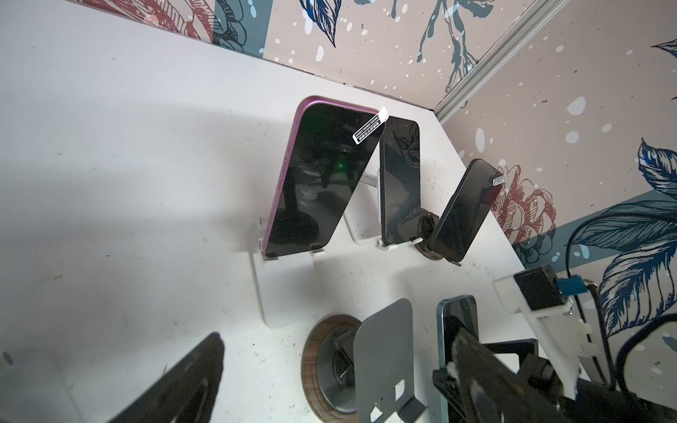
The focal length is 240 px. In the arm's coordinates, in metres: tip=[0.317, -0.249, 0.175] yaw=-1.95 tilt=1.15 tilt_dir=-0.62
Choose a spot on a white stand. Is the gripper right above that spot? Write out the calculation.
White stand: pixel (292, 294)
Where the gripper would land: (245, 369)
Gap right in the image ≈ 0.035 m
Gap up in the image ≈ 0.064 m
Image right, in the arm's axes = (cos(yaw), sin(yaw)) = (cos(-1.95), sin(-1.95)) = (-0.370, -0.929)
Image up, in the arm's axes = (-sin(yaw), cos(yaw)) = (0.929, -0.370)
Move = gap right × image right + gap up × image up = 0.035 × (-0.370, -0.929) + 0.064 × (0.929, -0.370) = (0.047, -0.056) m
New position = tip + move = (0.317, -0.249) + (0.047, -0.056) = (0.364, -0.305) m
Distance to move = √(0.047² + (-0.056)²) = 0.073 m
Lined up (within 0.02 m)? 0.073 ≥ 0.02, so no
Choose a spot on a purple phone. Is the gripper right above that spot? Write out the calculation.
Purple phone: pixel (325, 162)
Where the gripper would land: (245, 369)
Gap right in the image ≈ 0.003 m
Gap up in the image ≈ 0.114 m
Image right, in the arm's axes = (cos(yaw), sin(yaw)) = (cos(-1.95), sin(-1.95)) = (-0.370, -0.929)
Image up, in the arm's axes = (-sin(yaw), cos(yaw)) = (0.929, -0.370)
Move = gap right × image right + gap up × image up = 0.003 × (-0.370, -0.929) + 0.114 × (0.929, -0.370) = (0.105, -0.045) m
New position = tip + move = (0.317, -0.249) + (0.105, -0.045) = (0.422, -0.294) m
Distance to move = √(0.105² + (-0.045)²) = 0.114 m
Lined up (within 0.02 m)? 0.114 ≥ 0.02, so no
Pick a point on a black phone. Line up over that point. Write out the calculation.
Black phone: pixel (400, 150)
Where the gripper would land: (245, 369)
Gap right in the image ≈ 0.119 m
Gap up in the image ≈ 0.212 m
Image right, in the arm's axes = (cos(yaw), sin(yaw)) = (cos(-1.95), sin(-1.95)) = (-0.370, -0.929)
Image up, in the arm's axes = (-sin(yaw), cos(yaw)) = (0.929, -0.370)
Move = gap right × image right + gap up × image up = 0.119 × (-0.370, -0.929) + 0.212 × (0.929, -0.370) = (0.153, -0.189) m
New position = tip + move = (0.317, -0.249) + (0.153, -0.189) = (0.470, -0.438) m
Distance to move = √(0.153² + (-0.189)²) = 0.243 m
Lined up already (within 0.02 m)? 0.243 ≥ 0.02, so no
